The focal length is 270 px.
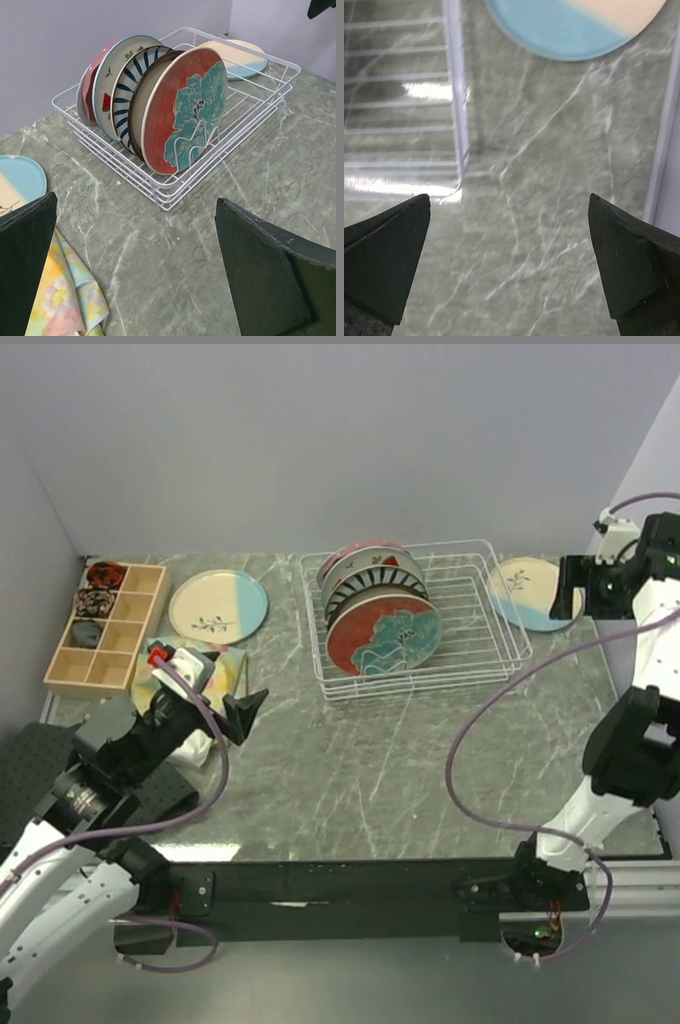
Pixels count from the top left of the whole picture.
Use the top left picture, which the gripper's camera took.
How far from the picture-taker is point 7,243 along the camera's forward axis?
0.305 feet

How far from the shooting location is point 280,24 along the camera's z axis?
0.782m

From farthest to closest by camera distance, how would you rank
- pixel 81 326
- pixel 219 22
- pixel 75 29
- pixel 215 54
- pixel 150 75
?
pixel 219 22 → pixel 75 29 → pixel 215 54 → pixel 150 75 → pixel 81 326

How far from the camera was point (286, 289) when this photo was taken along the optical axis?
0.076 meters

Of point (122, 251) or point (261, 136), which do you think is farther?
point (261, 136)

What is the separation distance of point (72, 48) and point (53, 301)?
1.721 feet

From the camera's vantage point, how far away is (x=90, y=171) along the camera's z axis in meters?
0.542

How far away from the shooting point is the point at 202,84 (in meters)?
0.476

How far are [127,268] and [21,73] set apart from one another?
0.461 m

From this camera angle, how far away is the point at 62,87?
0.646 m

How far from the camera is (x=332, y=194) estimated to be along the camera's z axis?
19.89 inches

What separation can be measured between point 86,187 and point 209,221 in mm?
238

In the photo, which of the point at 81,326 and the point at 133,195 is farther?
the point at 133,195

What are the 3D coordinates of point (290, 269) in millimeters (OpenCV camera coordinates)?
(32, 26, 74)

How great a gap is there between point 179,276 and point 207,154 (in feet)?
0.822

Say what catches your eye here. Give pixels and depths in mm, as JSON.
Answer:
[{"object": "floral cloth", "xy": [64, 294], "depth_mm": 350}, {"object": "red floral plate", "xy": [187, 112], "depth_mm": 481}]

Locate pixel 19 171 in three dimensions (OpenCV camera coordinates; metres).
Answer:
(-0.300, 0.008, 0.532)

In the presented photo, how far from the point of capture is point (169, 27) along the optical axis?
0.756m
